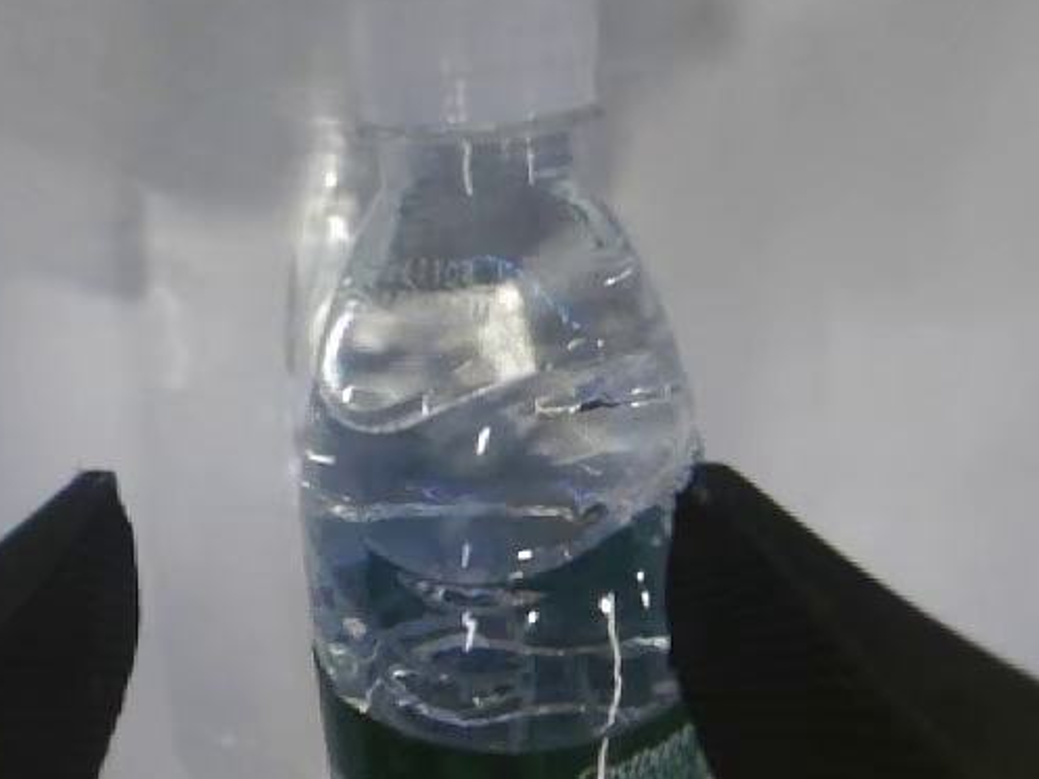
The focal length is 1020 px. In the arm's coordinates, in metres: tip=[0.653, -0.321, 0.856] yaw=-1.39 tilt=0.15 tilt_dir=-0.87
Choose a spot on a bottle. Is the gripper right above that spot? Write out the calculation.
Bottle: pixel (490, 387)
Spot straight below the gripper: (383, 435)
Error right in the image: about 0.014 m
Error up in the image: about 0.007 m
Image right, in the arm's axes = (cos(yaw), sin(yaw)) = (cos(-1.39), sin(-1.39)) = (0.180, -0.984)
Image up, in the arm's axes = (-sin(yaw), cos(yaw)) = (0.984, 0.180)
Move = error right * image right + error up * image up = 0.014 * (0.180, -0.984) + 0.007 * (0.984, 0.180) = (0.009, -0.013) m
Target = tip + move = (0.653, -0.321) + (0.009, -0.013) = (0.662, -0.334) m
Length of the move = sqrt(0.009^2 + (-0.013)^2) = 0.016 m
Lined up (within 0.02 m)? 0.016 < 0.02, so yes
